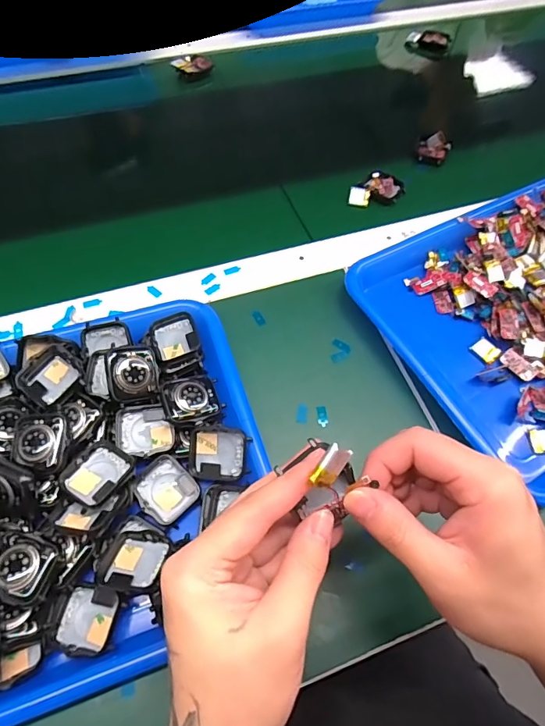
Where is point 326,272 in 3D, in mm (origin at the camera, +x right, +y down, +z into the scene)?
(53, -87, 431)

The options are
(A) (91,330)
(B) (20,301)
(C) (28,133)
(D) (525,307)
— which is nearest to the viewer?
(A) (91,330)

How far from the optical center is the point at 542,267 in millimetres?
435

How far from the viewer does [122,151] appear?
1.083 m

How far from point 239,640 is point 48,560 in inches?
5.87

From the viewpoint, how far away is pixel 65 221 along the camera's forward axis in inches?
40.64

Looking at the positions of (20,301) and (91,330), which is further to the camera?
(20,301)

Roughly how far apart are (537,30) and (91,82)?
0.916 m

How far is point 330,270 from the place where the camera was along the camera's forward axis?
17.10 inches

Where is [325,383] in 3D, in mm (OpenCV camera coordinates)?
(45, 18, 380)

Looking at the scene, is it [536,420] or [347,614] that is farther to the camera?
[536,420]

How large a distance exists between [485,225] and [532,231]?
5.2 cm

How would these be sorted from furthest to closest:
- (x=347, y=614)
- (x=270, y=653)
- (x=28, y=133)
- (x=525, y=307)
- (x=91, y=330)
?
(x=28, y=133) > (x=525, y=307) > (x=91, y=330) > (x=347, y=614) > (x=270, y=653)

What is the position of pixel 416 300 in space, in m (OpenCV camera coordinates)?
(0.136, -0.059, 0.421)

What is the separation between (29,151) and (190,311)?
2.697ft

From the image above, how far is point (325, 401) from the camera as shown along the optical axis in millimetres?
372

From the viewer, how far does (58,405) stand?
31.4 cm

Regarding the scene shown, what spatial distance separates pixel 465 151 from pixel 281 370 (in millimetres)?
1146

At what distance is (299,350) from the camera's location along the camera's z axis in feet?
1.293

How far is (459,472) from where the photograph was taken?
20.9cm

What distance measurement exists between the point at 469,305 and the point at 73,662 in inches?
16.14

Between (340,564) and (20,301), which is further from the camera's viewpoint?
(20,301)

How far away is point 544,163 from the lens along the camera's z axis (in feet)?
3.873
